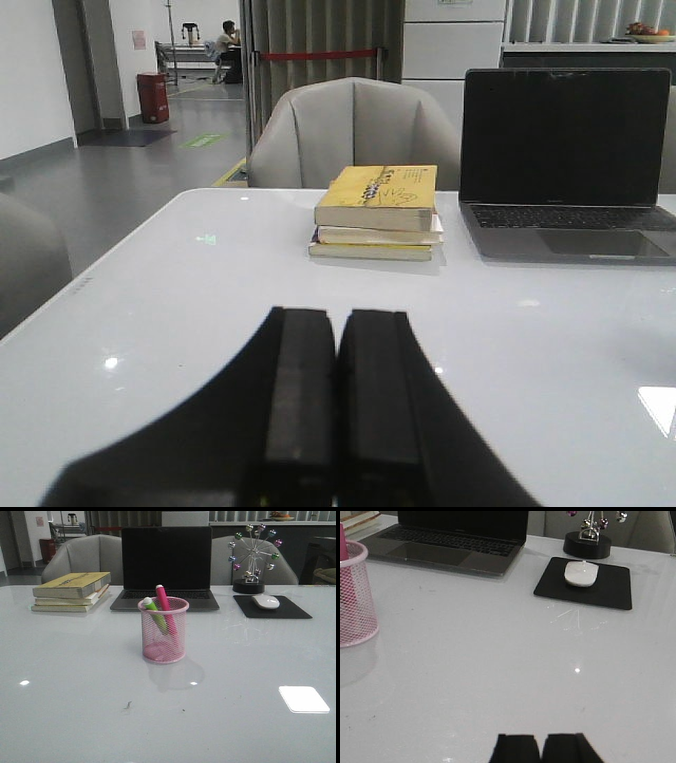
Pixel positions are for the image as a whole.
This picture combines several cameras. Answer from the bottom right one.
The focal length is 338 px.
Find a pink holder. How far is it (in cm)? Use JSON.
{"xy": [341, 607], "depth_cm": 37.7}
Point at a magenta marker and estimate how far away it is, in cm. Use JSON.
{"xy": [340, 553], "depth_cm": 39.3}
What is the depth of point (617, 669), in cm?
41.3
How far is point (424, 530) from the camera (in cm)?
76.7
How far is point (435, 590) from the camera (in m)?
0.544
